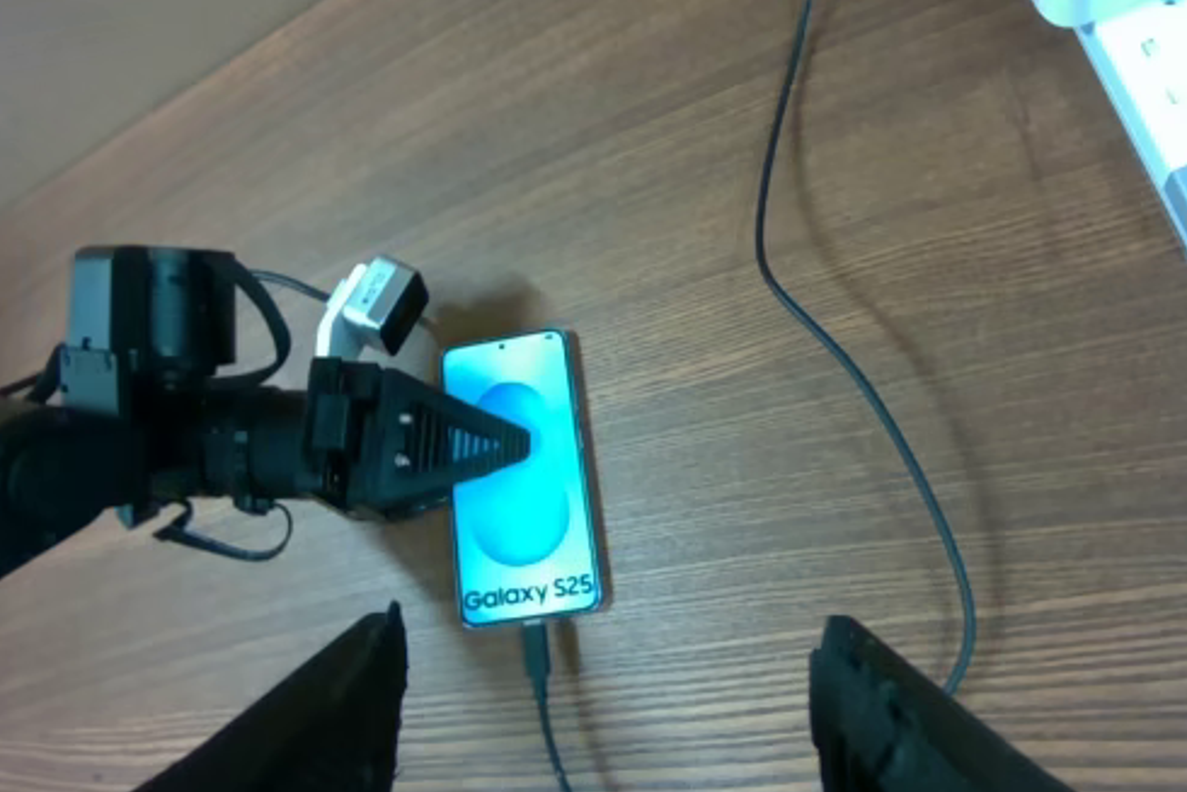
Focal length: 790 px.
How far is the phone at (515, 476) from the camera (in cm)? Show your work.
True span ≈ 14.3 cm
Edges: (499, 341), (533, 617)
Span in the image = sqrt((533 - 499)^2 + (617 - 341)^2) = 278 px
Distance from the camera = focal length * true span / span in the image = 790 * 14.3 / 278 = 40.6 cm
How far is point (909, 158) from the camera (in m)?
0.355
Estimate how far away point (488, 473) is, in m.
0.384
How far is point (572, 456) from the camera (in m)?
0.393
